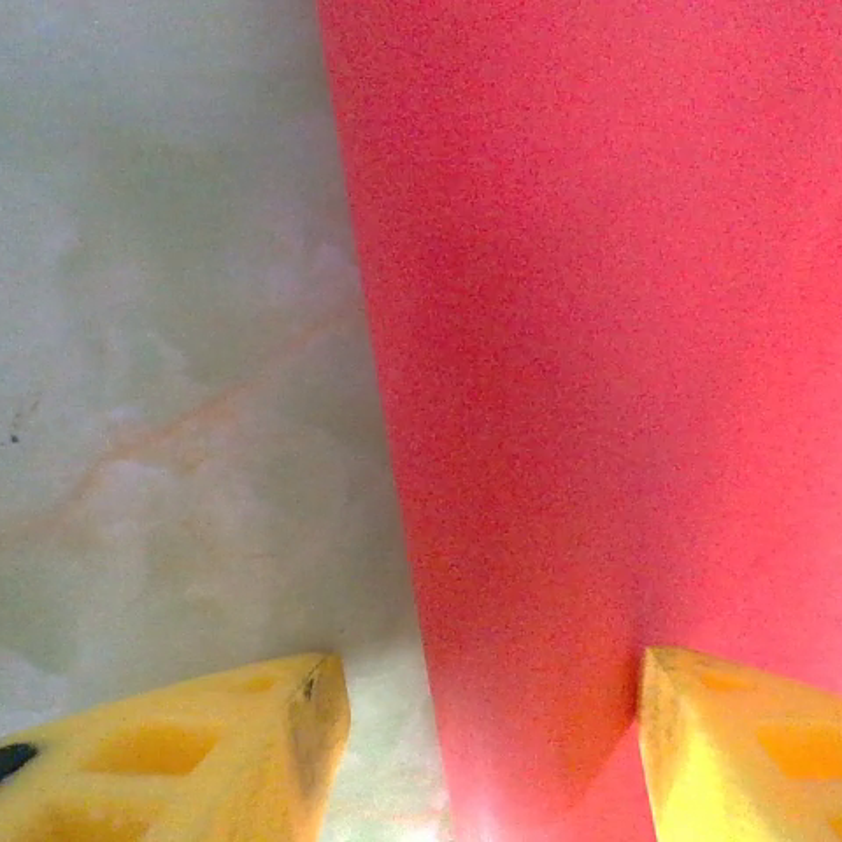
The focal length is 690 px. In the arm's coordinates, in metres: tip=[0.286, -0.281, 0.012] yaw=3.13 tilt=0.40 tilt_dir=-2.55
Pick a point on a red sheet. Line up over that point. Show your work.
Red sheet: at (662, 232)
Spot straight below the gripper: (485, 635)
Gap right in the image ≈ 0.022 m
Gap up in the image ≈ 0.053 m
Image right, in the arm's axes = (cos(yaw), sin(yaw)) = (cos(3.13), sin(3.13)) = (-1.000, 0.012)
Image up, in the arm's axes = (-sin(yaw), cos(yaw)) = (-0.012, -1.000)
Move = gap right · image right + gap up · image up = 0.022 · (-1.000, 0.012) + 0.053 · (-0.012, -1.000) = (-0.023, -0.053) m
New position = tip + move = (0.286, -0.281) + (-0.023, -0.053) = (0.263, -0.334) m
Length of the move = √((-0.023)² + (-0.053)²) = 0.058 m
Lined up before the move (within 0.02 m)? 0.058 ≥ 0.02, so no
